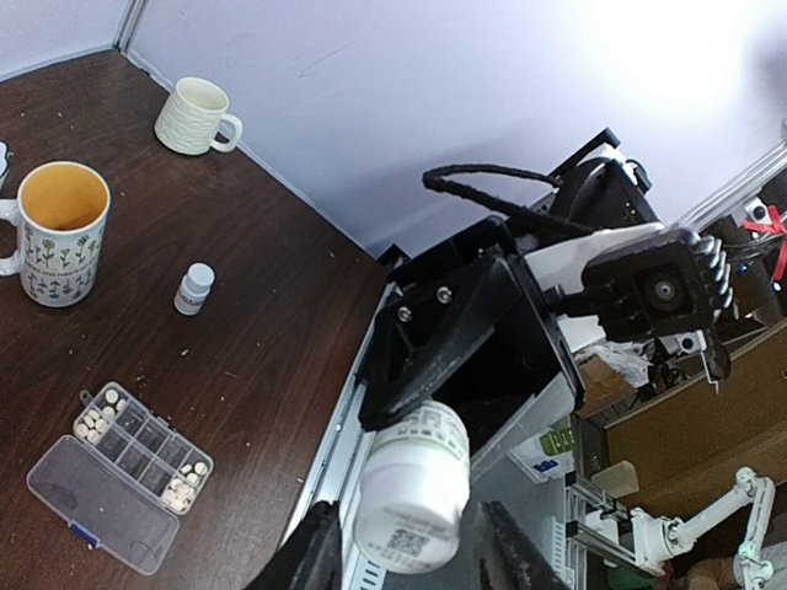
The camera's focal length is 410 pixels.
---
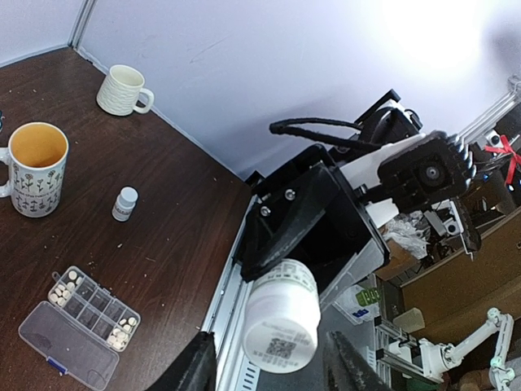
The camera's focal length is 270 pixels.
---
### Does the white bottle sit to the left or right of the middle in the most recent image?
left

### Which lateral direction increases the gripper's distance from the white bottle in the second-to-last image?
right

